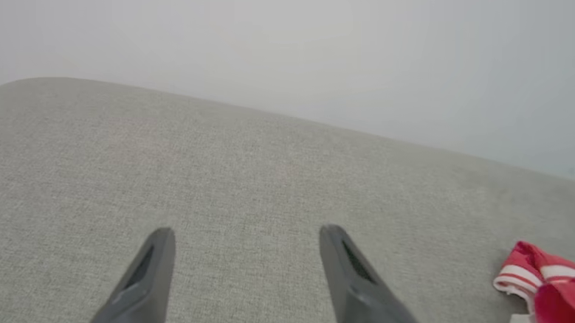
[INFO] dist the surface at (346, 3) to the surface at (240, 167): 36.1cm
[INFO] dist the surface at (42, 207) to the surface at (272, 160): 18.5cm
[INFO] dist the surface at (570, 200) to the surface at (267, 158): 28.9cm
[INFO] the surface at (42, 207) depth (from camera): 23.0cm
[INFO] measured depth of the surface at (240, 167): 31.2cm
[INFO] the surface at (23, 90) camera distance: 39.3cm
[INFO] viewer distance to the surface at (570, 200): 36.1cm
